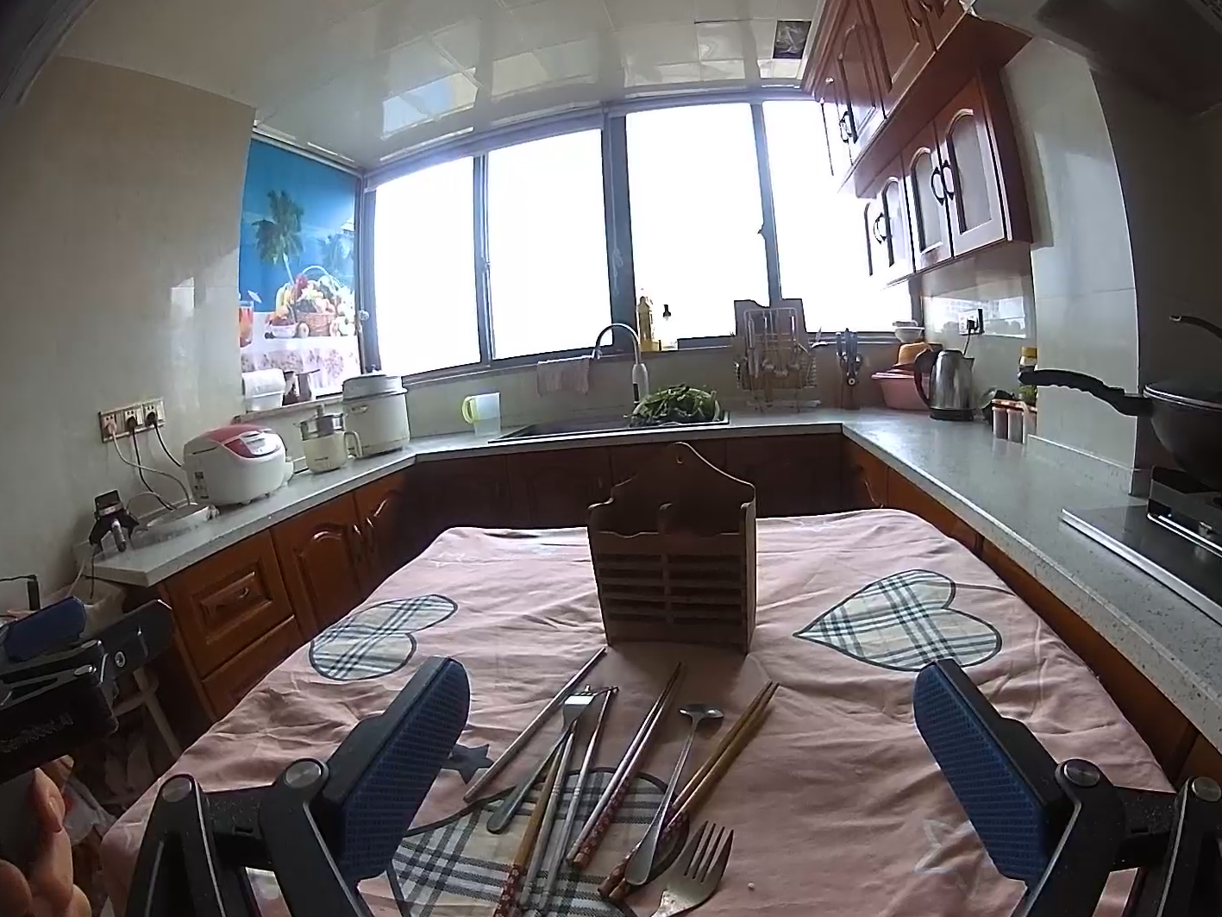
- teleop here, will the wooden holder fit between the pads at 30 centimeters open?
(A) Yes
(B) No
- (A)
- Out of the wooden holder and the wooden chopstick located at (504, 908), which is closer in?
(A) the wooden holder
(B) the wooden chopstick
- (B)
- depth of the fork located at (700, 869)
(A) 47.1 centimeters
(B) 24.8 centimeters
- (B)
